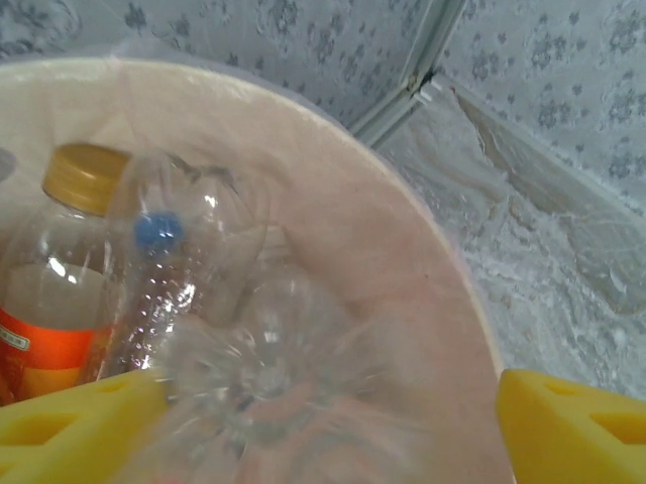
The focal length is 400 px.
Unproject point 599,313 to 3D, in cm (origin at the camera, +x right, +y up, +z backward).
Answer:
(32.5, -8.4, -46.9)

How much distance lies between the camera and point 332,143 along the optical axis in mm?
164

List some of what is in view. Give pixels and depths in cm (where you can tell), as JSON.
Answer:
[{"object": "orange-label bottle", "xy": [45, 291], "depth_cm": 18.1}, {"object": "blue-capped bottle", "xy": [151, 252]}, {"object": "clear bottle", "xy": [267, 368]}]

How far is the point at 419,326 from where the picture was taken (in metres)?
0.165

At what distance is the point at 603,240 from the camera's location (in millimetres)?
509

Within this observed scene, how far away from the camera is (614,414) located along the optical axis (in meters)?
0.069

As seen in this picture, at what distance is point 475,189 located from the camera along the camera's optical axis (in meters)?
0.515

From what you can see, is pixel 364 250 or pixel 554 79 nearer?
pixel 364 250

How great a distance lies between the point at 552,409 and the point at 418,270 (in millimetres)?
92

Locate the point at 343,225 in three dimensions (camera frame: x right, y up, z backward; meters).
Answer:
(0.008, 0.009, -0.199)

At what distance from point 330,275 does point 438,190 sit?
1.077ft

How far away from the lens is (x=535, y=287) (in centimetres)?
47.1

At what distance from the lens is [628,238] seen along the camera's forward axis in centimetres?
51.6

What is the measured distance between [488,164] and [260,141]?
0.432 meters

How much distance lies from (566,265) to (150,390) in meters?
0.525

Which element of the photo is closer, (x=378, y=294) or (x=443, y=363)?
(x=443, y=363)

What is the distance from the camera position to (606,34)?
436mm

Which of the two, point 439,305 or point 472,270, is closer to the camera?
point 439,305
